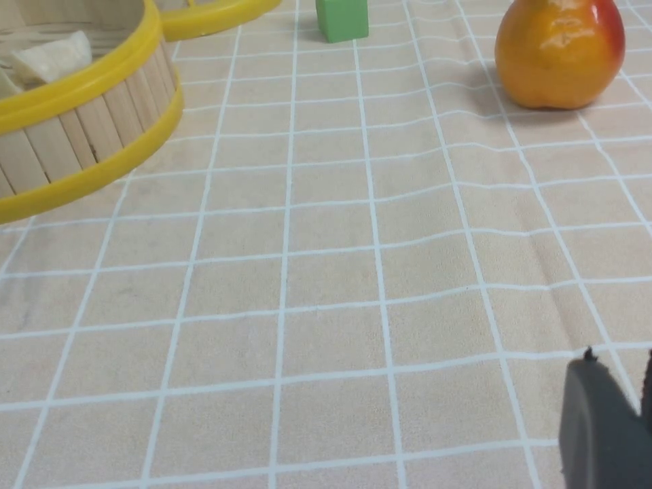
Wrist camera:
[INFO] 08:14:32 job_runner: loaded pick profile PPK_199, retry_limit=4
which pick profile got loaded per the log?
PPK_199
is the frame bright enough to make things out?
Yes, it's evenly lit and bright enough to see things clearly.
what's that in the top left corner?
It's a round slatted steamer basket with yellow rims and some pale pieces inside.
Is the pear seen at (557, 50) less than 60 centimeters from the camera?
Yes
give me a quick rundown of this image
A beige cloth with a white grid holds a yellow-rimmed basket, a green block and a shiny red-orange fruit, with part of a dark gripper at the lower right.
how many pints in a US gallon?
There are 8 US pints in a US gallon.
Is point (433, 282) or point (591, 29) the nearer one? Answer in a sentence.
In this photo, of point (433, 282) and point (591, 29), the one closer to the camera is point (433, 282).
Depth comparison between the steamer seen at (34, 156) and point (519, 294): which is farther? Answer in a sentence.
Between the steamer seen at (34, 156) and point (519, 294), the one lying at greater depth is the steamer seen at (34, 156).
